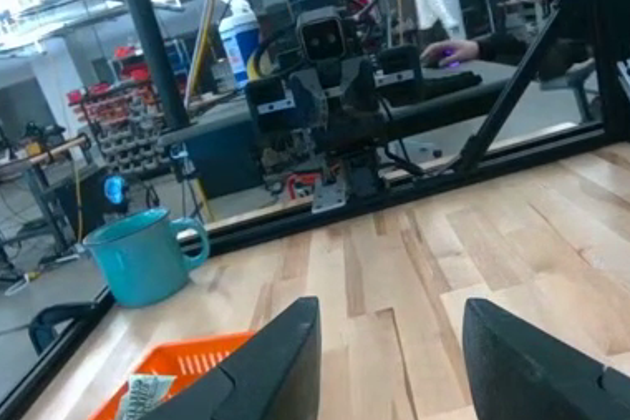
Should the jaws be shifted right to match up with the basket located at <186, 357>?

Nope.

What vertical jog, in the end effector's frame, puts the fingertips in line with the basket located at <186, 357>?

Down: 155 millimetres.

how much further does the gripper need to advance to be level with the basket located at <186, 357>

221 millimetres.

